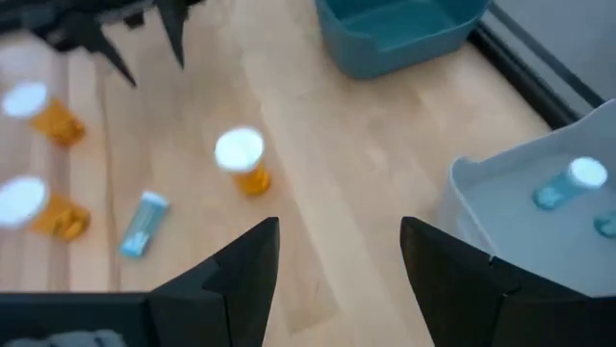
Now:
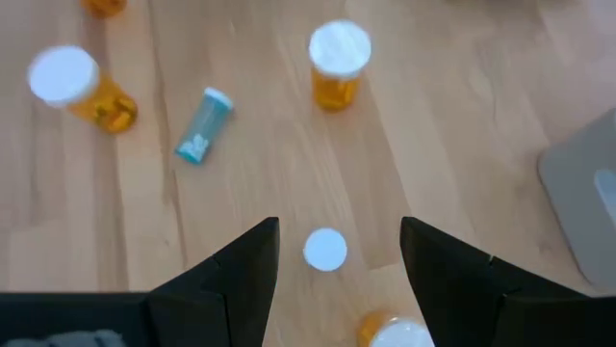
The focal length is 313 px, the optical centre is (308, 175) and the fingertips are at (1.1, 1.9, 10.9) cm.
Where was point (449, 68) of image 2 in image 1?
[348, 146]
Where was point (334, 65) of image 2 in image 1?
[235, 162]
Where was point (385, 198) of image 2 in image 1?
[302, 265]
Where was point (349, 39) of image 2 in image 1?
[245, 141]
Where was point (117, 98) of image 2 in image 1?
[73, 210]
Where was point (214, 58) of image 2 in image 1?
[155, 167]
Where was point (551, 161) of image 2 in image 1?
[436, 210]
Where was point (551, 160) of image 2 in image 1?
[436, 209]
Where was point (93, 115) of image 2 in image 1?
[51, 227]
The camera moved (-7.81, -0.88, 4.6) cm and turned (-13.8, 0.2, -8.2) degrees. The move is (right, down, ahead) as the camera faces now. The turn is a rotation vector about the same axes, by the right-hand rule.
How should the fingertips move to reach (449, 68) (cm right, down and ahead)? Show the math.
In image 1: (348, 146)
Lens distortion: small
Corrected for the turn = (348, 146) rotated by (13.8, -0.2, 8.2) degrees = (358, 73)
Shift in x = 358 - 449 = -91 px
Pixels from centre = 358 - 308 = 50 px
Depth = (focal length * move right - pixels from centre * move ahead) / shift = (313 * (-7.81) - 50 * 4.6) / (-91) = (-2444.53 - 230) / (-91) = -2674.53 / (-91) = 29.4 cm
Right of the camera = (x - centre x) * depth / focal length = (449 - 308) * 29.4 / 313 = 13.2 cm
Down from the camera = (y - centre y) * depth / focal length = (68 - 175) * 29.4 / 313 = -10.1 cm
Offset = (right, down, depth) - fingertips = (13.2, -10.1, 29.4) - (1.1, 1.9, 10.9) = (12.1, -12.0, 18.5) cm
Between the fingers? no
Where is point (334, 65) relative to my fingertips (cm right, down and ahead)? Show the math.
In image 1: (235, 162)
Lens distortion: small
Corrected for the turn = (235, 162) rotated by (13.8, -0.2, 8.2) degrees = (239, 73)
Shift in x = 239 - 334 = -95 px
Pixels from centre = 239 - 308 = -69 px
Depth = (focal length * move right - pixels from centre * move ahead) / shift = (313 * (-7.81) - (-69) * 4.6) / (-95) = (-2444.53 - (-317.4)) / (-95) = -2127.13 / (-95) = 22.4 cm
Right of the camera = (x - centre x) * depth / focal length = (334 - 308) * 22.4 / 313 = 1.9 cm
Down from the camera = (y - centre y) * depth / focal length = (65 - 175) * 22.4 / 313 = -7.9 cm
Offset = (right, down, depth) - fingertips = (1.9, -7.9, 22.4) - (1.1, 1.9, 10.9) = (0.8, -9.8, 11.5) cm
Between the fingers? no
